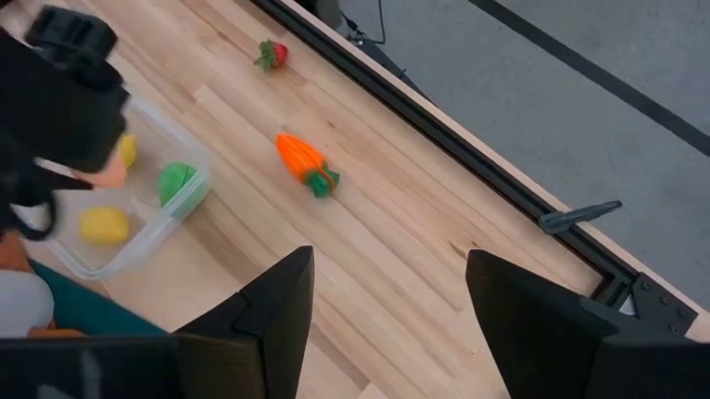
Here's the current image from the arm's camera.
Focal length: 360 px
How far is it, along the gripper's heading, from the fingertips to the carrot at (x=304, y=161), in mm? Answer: 298 mm.
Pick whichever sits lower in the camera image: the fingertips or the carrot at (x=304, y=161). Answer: The fingertips.
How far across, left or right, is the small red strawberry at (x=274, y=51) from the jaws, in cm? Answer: Left by 11.0 cm.
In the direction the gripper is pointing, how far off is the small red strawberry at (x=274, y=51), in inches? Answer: 15.7 in.
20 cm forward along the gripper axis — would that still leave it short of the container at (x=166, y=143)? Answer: Yes.
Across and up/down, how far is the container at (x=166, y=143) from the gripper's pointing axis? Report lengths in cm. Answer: Left by 24.5 cm, down by 3.4 cm.
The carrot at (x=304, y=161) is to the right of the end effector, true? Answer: No.
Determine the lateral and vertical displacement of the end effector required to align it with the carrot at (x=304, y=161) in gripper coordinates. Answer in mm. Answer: Left by 64 mm, down by 43 mm.
